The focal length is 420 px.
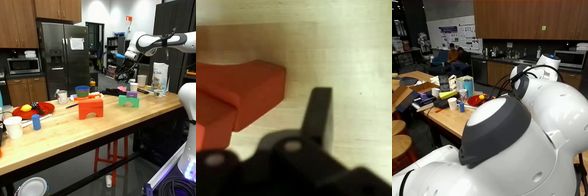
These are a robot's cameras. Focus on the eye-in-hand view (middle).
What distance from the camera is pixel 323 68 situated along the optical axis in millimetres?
397

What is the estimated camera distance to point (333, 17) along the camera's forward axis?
0.375 meters

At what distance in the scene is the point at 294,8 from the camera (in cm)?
39.2

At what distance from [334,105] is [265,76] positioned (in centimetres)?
6.9

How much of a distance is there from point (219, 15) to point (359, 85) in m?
0.158

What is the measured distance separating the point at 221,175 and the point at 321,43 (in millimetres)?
295

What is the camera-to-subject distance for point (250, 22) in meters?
0.421

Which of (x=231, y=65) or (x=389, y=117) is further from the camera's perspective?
(x=231, y=65)

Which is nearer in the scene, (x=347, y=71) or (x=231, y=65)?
(x=347, y=71)

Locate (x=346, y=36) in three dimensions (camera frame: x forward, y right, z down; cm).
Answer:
(37.4, 4.7, -5.5)

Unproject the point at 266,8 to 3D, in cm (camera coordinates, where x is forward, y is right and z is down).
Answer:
(40.6, -2.6, -8.5)

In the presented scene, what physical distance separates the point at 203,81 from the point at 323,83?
0.106 meters

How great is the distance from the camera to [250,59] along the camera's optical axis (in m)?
0.435

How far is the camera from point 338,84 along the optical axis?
39.4 cm

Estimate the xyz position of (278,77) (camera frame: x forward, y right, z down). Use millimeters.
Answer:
(409, -13, -19)

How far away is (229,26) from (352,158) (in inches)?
6.99

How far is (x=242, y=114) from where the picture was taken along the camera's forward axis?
0.366m

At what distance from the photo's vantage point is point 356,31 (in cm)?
36.8

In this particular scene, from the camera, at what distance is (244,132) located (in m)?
0.469

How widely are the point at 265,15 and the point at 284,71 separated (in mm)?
57
